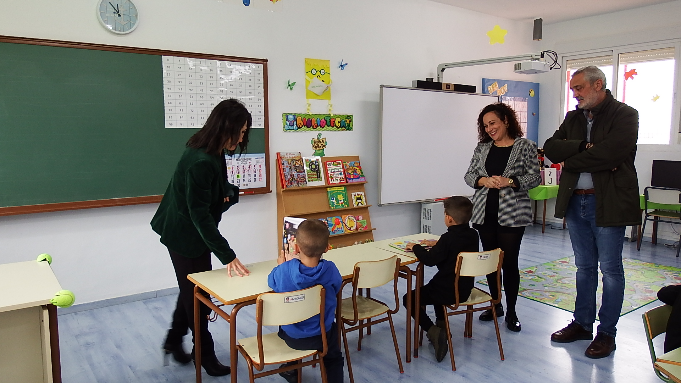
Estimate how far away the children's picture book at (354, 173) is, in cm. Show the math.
Opposite edges: (351, 161), (356, 182)
Real size: about 21.7 cm
Size in pixels = sqrt((356 - 351)^2 + (182 - 161)^2) = 22 px
Focal length: about 470 px
Depth = focal length * real size / size in pixels = 470 * 21.7 / 22 = 463.6 cm
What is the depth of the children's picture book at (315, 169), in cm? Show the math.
Opposite edges: (311, 156), (316, 185)
Real size: about 28.1 cm
Size in pixels = sqrt((316 - 311)^2 + (185 - 156)^2) = 29 px
Depth = focal length * real size / size in pixels = 470 * 28.1 / 29 = 455.4 cm
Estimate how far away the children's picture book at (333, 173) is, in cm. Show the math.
Opposite edges: (333, 160), (337, 184)
Real size: about 23.6 cm
Size in pixels = sqrt((337 - 333)^2 + (184 - 160)^2) = 24 px
Depth = focal length * real size / size in pixels = 470 * 23.6 / 24 = 462.2 cm
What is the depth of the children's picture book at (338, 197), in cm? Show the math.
Opposite edges: (336, 186), (339, 208)
Real size: about 21.3 cm
Size in pixels = sqrt((339 - 336)^2 + (208 - 186)^2) = 22 px
Depth = focal length * real size / size in pixels = 470 * 21.3 / 22 = 455.0 cm
